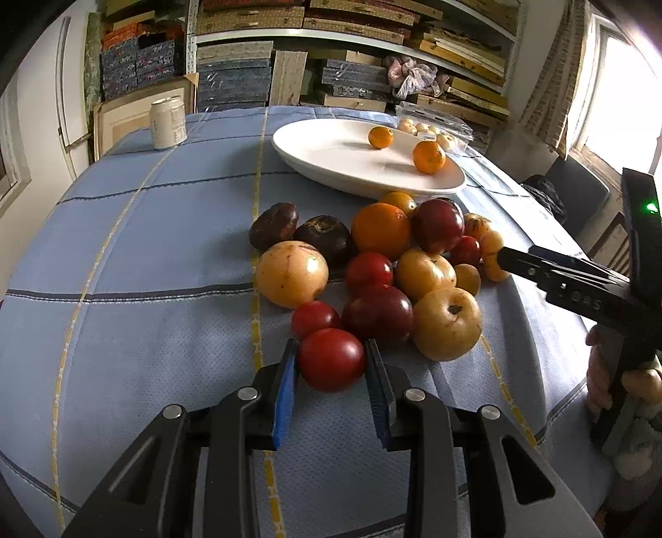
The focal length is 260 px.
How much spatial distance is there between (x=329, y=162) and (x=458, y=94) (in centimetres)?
138.1

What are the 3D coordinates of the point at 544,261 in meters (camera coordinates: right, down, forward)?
(0.156, -0.015, 0.139)

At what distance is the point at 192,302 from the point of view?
0.153m

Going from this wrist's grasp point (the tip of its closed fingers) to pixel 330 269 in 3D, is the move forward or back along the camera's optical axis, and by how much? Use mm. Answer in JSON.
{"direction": "forward", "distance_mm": 56}

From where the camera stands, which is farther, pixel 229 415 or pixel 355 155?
pixel 355 155

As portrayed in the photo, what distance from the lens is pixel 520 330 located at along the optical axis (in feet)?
0.561

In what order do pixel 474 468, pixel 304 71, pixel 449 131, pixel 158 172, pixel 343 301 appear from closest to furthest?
pixel 474 468, pixel 343 301, pixel 158 172, pixel 449 131, pixel 304 71

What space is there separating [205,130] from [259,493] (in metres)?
0.539

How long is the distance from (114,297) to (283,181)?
0.209 m

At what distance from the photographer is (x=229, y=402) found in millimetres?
69

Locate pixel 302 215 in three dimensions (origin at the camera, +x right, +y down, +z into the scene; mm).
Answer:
(-28, -60, 227)

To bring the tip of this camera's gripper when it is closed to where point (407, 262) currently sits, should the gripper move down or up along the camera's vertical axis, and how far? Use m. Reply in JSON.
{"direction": "up", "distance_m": 0.048}

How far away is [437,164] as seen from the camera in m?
0.303

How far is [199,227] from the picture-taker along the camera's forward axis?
0.202 meters

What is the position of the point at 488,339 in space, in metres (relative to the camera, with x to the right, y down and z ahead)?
(0.119, 0.044, 0.166)

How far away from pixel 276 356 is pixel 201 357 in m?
0.045

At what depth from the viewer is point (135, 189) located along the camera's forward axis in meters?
0.234

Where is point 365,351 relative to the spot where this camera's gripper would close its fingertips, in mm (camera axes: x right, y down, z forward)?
(15, -2, -16)

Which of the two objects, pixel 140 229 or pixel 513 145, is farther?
pixel 513 145

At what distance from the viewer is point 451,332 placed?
0.416ft

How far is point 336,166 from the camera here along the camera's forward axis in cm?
29.4

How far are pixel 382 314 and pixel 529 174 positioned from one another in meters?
1.752

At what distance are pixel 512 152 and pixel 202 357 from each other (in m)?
1.919

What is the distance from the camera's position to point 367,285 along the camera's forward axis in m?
0.158

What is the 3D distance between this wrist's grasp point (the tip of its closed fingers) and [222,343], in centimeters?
6.6

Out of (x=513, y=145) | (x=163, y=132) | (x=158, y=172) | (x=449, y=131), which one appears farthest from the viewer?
(x=513, y=145)

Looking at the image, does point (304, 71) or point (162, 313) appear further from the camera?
point (304, 71)
